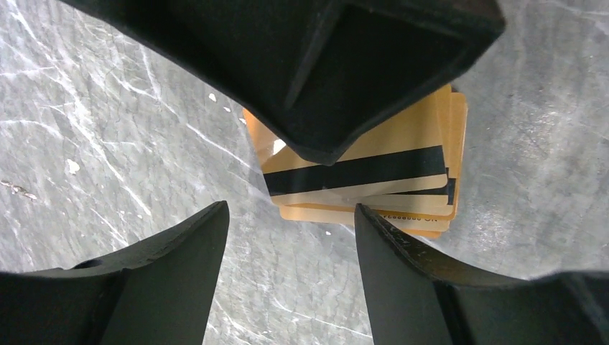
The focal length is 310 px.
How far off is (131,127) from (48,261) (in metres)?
0.195

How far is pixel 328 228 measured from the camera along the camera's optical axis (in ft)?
0.557

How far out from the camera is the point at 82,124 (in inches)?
7.99

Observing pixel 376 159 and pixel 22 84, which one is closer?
pixel 376 159

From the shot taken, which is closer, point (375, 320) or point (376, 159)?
point (375, 320)

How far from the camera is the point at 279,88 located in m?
0.083

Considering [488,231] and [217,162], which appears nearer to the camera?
[488,231]

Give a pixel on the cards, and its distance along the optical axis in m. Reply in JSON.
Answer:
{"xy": [373, 182], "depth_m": 0.142}

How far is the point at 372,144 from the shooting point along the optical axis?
136 mm

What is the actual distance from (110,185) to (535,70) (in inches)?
9.78

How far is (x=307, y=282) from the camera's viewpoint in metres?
0.189

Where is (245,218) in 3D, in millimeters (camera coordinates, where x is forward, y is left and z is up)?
(186, 35, -26)

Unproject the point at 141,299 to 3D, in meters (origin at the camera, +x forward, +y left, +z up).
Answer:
(0.071, 0.038, -0.029)

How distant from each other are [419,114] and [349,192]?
4.7cm

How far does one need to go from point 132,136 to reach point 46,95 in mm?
72

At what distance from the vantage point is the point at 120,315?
0.063 meters

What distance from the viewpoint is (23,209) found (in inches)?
10.45

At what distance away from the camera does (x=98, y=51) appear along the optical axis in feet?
0.580
